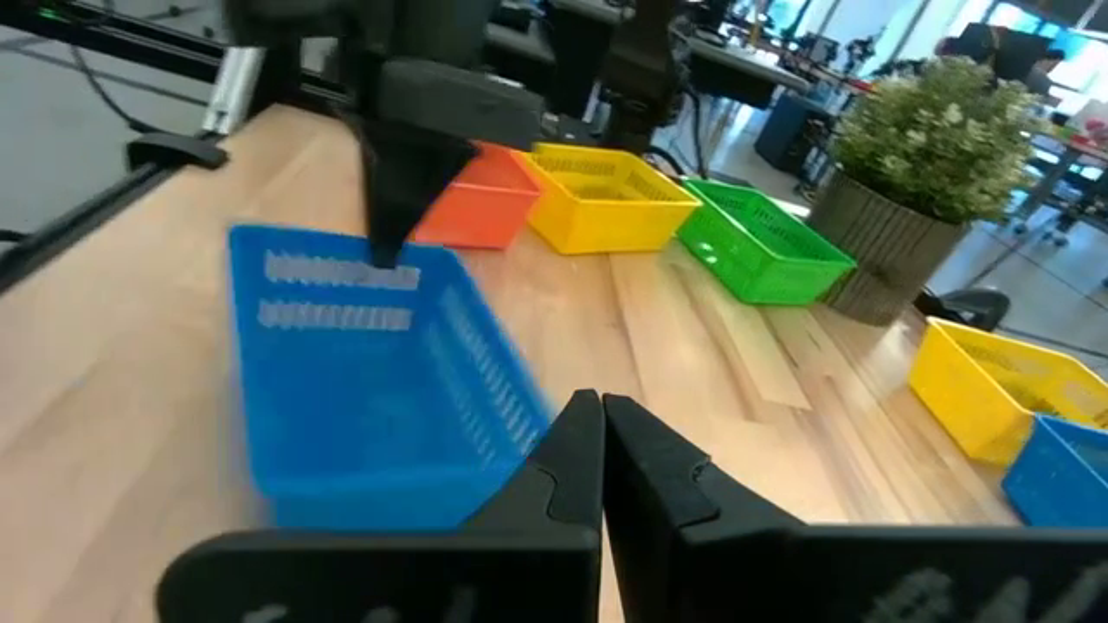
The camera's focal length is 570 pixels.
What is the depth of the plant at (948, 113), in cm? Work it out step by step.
Actual size: about 13.0 cm
Opposite edges: (909, 208), (970, 61)
Size in pixels = sqrt((970 - 909)^2 + (208 - 61)^2) = 159 px
Depth = focal length * actual size / size in pixels = 570 * 13.0 / 159 = 46.6 cm
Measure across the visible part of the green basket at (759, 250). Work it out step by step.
Actual size: about 13.7 cm
Opposite edges: (698, 207), (818, 295)
Size in pixels = sqrt((818 - 698)^2 + (295 - 207)^2) = 149 px
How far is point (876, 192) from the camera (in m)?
0.500
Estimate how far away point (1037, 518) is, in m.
0.352
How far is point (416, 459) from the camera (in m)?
0.252
